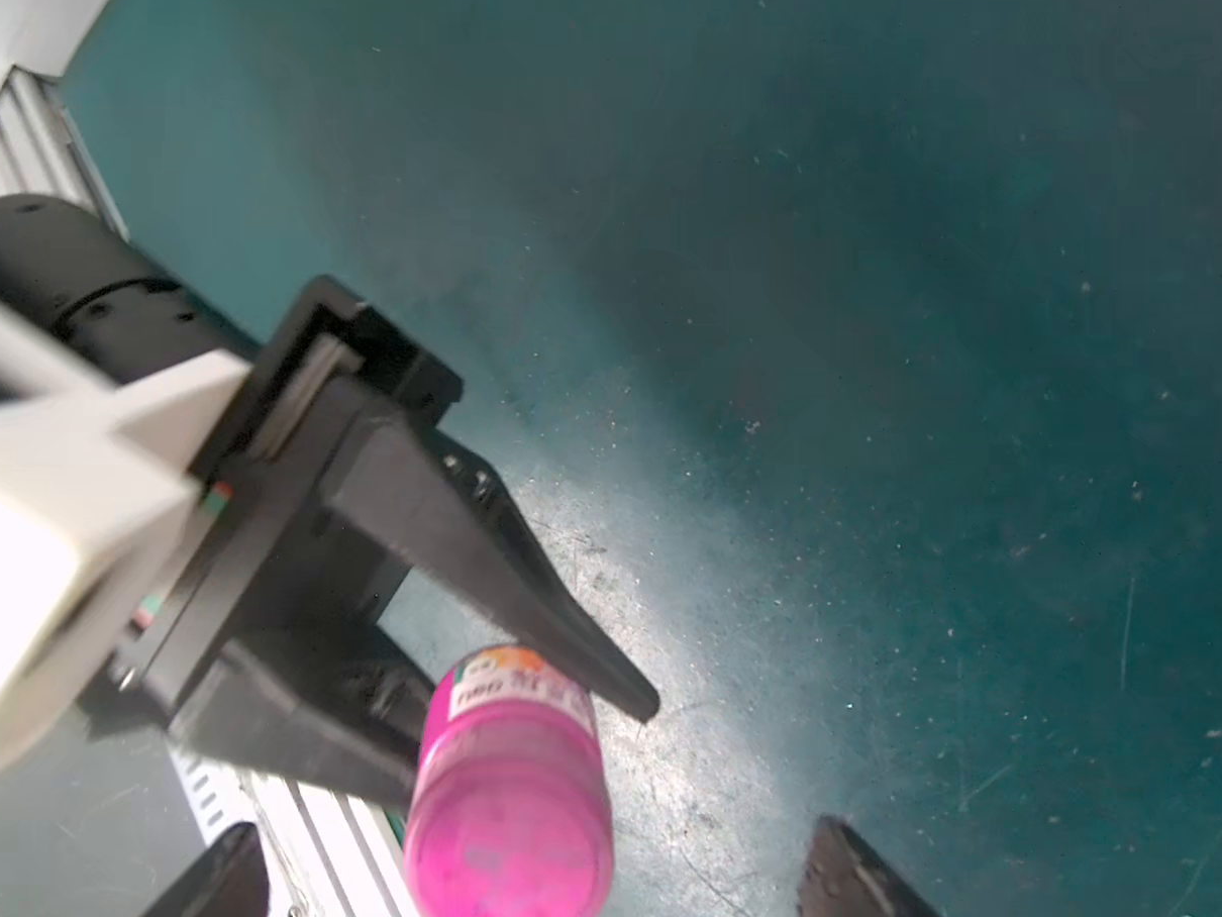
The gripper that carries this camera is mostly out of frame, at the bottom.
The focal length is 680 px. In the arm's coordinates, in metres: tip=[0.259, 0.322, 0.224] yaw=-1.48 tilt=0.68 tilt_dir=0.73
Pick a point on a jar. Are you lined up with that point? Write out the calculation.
Jar: pixel (509, 806)
Spot straight below the gripper: (557, 830)
Offset right in the picture: about -0.007 m
Offset up in the picture: about 0.003 m
Picture right, in the arm's axes = (cos(yaw), sin(yaw)) = (cos(-1.48), sin(-1.48)) = (0.091, -0.996)
Picture up, in the arm's axes = (-sin(yaw), cos(yaw)) = (0.996, 0.091)
Move = offset right * picture right + offset up * picture up = -0.007 * (0.091, -0.996) + 0.003 * (0.996, 0.091) = (0.002, 0.007) m
Target = tip + move = (0.259, 0.322) + (0.002, 0.007) = (0.261, 0.329) m
Distance to move = sqrt(0.002^2 + 0.007^2) = 0.007 m
Lined up (within 0.02 m)? 0.007 < 0.02, so yes
